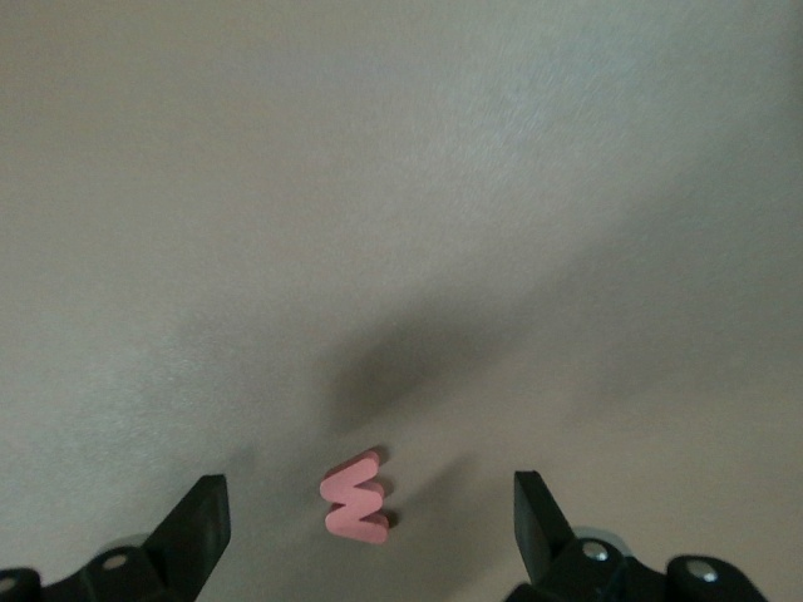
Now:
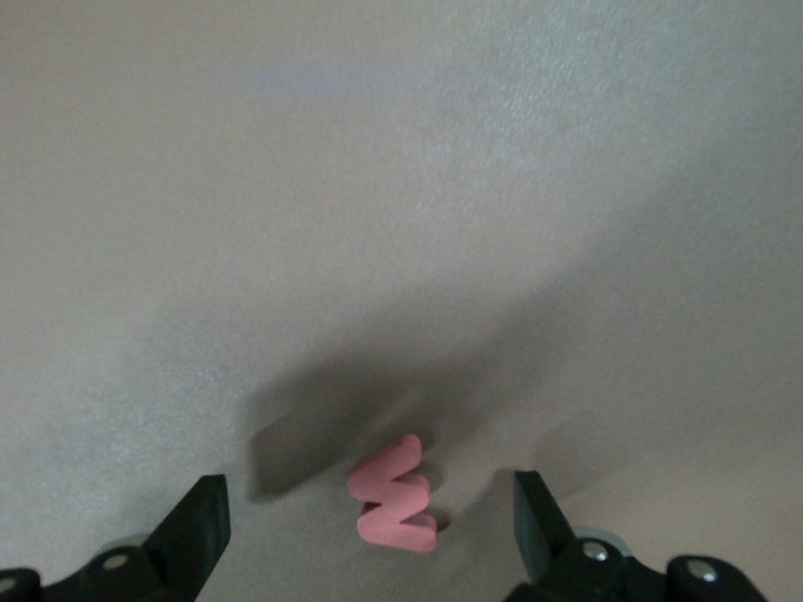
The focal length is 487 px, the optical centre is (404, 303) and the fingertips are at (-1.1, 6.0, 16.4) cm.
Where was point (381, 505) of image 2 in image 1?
[345, 505]
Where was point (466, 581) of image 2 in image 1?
[409, 567]
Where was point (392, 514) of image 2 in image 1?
[353, 513]
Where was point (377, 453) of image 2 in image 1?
[344, 464]
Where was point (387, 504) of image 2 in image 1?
[349, 505]
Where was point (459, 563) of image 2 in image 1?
[405, 553]
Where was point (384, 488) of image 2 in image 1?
[348, 492]
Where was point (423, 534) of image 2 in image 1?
[377, 530]
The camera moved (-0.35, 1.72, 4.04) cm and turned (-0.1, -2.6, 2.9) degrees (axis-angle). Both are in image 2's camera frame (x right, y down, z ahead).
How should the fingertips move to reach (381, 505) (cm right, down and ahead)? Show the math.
Same point in image 1: (345, 505)
Lens distortion: small
With the camera's turn undone = (345, 505) rotated by (0.1, 2.6, -2.9) degrees = (378, 505)
Shift in x = 378 - 381 = -3 px, too small to triangulate
Estimated depth ≈ 14.8 cm
Right of the camera = (x - centre x) × depth / focal length = (381 - 404) × 14.8 / 487 = -0.7 cm
Down from the camera = (y - centre y) × depth / focal length = (505 - 303) × 14.8 / 487 = 6.1 cm
Offset = (right, down, depth) - fingertips = (-0.7, 6.1, 14.8) - (-1.1, 6.0, 16.4) = (0.4, 0.1, -1.6) cm
If I closed now, would that point be between the fingertips? yes
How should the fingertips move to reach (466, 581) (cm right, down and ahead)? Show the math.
Same point in image 1: (409, 567)
Lens distortion: small
With the camera's turn undone = (409, 567) rotated by (0.1, 2.6, -2.9) degrees = (444, 565)
Shift in x = 444 - 466 = -22 px
Pixels from centre = 444 - 404 = 40 px
Depth = (focal length × move right - pixels from centre × move ahead) / shift = (487 × (-0.35) - 40 × 4.04) / (-22) = (-170.45 - 161.6) / (-22) = -332.05 / (-22) = 15.1 cm
Right of the camera = (x - centre x) × depth / focal length = (466 - 404) × 15.1 / 487 = 1.9 cm
Down from the camera = (y - centre y) × depth / focal length = (581 - 303) × 15.1 / 487 = 8.6 cm
Offset = (right, down, depth) - fingertips = (1.9, 8.6, 15.1) - (-1.1, 6.0, 16.4) = (3.0, 2.6, -1.3) cm
If I closed now, would that point be between the fingertips? no
